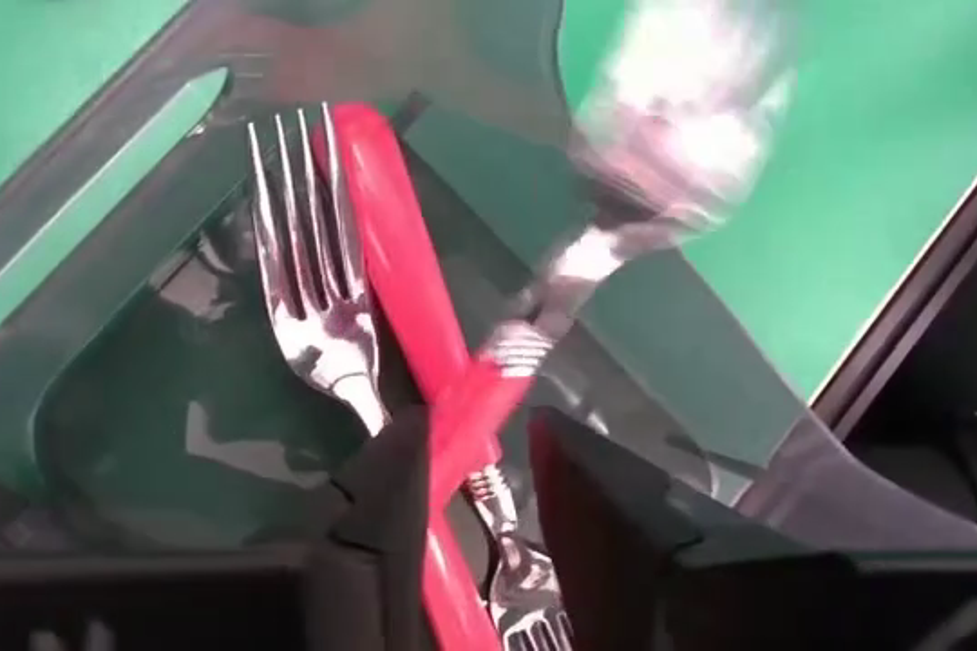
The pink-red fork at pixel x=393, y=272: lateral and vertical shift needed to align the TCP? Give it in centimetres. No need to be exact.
left by 2, up by 2

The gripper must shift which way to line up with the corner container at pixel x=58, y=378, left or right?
left

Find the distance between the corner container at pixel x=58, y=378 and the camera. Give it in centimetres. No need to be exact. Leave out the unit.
14

